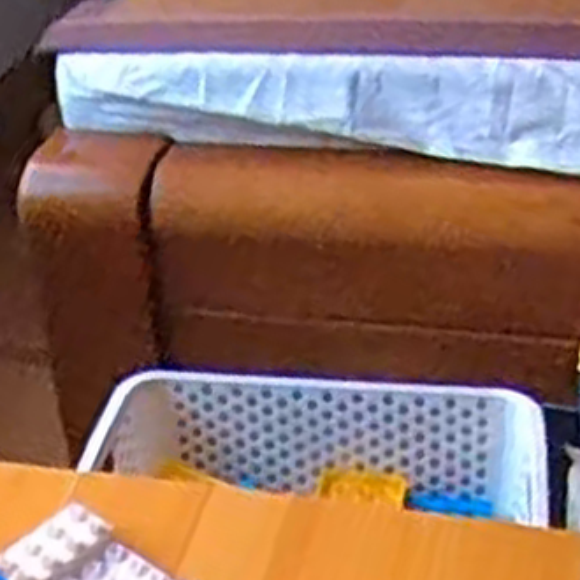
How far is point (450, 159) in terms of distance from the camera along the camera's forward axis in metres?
1.079

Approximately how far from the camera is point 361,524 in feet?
2.399

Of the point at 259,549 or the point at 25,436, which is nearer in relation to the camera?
the point at 259,549

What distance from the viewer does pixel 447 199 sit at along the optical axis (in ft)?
3.550

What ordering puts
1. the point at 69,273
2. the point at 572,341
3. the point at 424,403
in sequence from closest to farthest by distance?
the point at 424,403
the point at 572,341
the point at 69,273

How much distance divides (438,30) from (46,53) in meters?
0.360

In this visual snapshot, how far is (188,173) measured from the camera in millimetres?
1141

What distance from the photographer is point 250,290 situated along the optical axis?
46.78 inches

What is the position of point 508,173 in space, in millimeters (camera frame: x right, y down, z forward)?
(181, -97, 1067)

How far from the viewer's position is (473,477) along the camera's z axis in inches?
37.80

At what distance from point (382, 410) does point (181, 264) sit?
0.311m

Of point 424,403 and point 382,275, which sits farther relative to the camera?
point 382,275

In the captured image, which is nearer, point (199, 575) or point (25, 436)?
point (199, 575)

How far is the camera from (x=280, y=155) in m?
1.125

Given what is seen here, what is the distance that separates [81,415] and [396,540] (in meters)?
0.618

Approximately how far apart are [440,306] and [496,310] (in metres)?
0.050

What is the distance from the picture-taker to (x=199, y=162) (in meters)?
1.140

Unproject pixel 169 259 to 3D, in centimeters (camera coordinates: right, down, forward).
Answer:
(-11.1, -2.9, 119.2)

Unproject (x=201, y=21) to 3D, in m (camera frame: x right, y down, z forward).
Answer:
(-0.081, -0.246, 1.175)

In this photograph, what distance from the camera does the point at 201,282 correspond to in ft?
3.920

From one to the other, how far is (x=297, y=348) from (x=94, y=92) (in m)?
0.302

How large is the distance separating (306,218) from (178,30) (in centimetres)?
21.0

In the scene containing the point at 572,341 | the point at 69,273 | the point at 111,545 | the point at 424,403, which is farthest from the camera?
the point at 69,273
